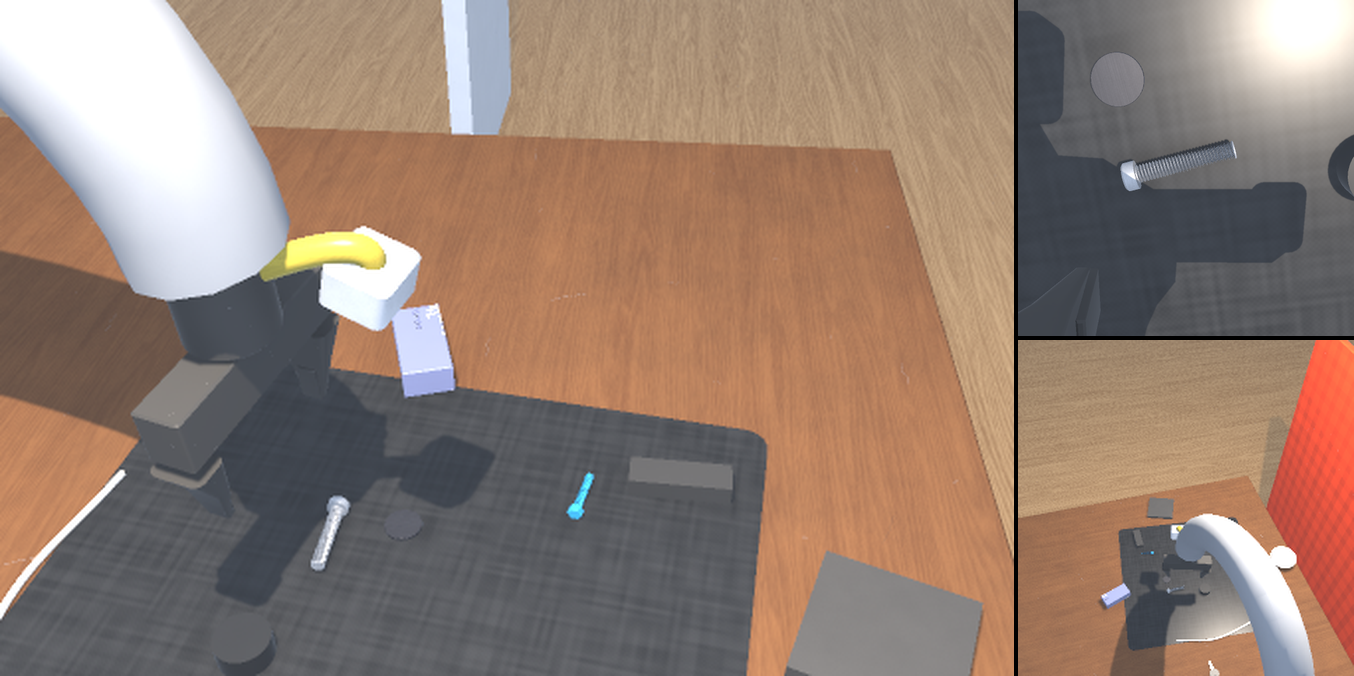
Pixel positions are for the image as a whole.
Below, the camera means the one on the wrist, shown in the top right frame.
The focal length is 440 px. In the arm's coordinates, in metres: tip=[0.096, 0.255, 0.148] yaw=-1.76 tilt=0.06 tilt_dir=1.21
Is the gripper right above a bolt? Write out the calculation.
Bolt: at (1172, 165)
Spot straight below the gripper: (1229, 176)
Error right in the picture ~ -0.025 m
Error up in the picture ~ 0.006 m
Picture right, in the arm's axes = (cos(yaw), sin(yaw)) = (cos(-1.76), sin(-1.76)) = (-0.188, -0.982)
Picture up, in the arm's axes = (-sin(yaw), cos(yaw)) = (0.982, -0.188)
Move = error right * picture right + error up * picture up = -0.025 * (-0.188, -0.982) + 0.006 * (0.982, -0.188) = (0.011, 0.023) m
Target = tip + move = (0.096, 0.255) + (0.011, 0.023) = (0.107, 0.278) m
Distance to move = sqrt(0.011**2 + 0.023**2) = 0.025 m
Lined up (within 0.02 m)? 0.025 >= 0.02, so no
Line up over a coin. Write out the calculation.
Coin: at (1117, 79)
Spot straight below the gripper: (1229, 176)
Error right in the picture ~ -0.048 m
Error up in the picture ~ 0.042 m
Picture right, in the arm's axes = (cos(yaw), sin(yaw)) = (cos(-1.76), sin(-1.76)) = (-0.188, -0.982)
Picture up, in the arm's axes = (-sin(yaw), cos(yaw)) = (0.982, -0.188)
Move = error right * picture right + error up * picture up = -0.048 * (-0.188, -0.982) + 0.042 * (0.982, -0.188) = (0.050, 0.039) m
Target = tip + move = (0.096, 0.255) + (0.050, 0.039) = (0.146, 0.294) m
Distance to move = sqrt(0.050**2 + 0.039**2) = 0.063 m
Lined up already (within 0.02 m)? 0.063 >= 0.02, so no
